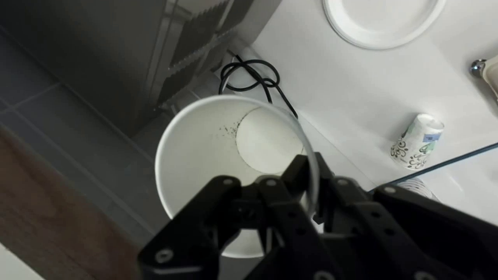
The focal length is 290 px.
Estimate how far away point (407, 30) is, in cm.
56.7
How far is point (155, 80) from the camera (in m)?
0.413
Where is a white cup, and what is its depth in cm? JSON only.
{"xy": [232, 137], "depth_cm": 22.2}
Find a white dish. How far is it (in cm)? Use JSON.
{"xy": [377, 24], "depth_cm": 59.1}
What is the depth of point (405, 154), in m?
0.661
